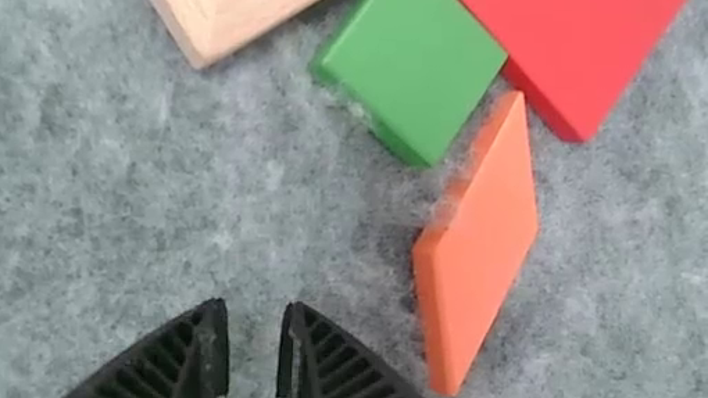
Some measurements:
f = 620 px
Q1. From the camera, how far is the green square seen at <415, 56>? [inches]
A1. About 5.3 inches

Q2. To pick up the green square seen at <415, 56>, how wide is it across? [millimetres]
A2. About 35 millimetres

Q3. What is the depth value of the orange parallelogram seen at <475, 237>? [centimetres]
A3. About 14.1 centimetres

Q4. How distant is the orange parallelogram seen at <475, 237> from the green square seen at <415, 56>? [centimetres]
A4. About 4.2 centimetres

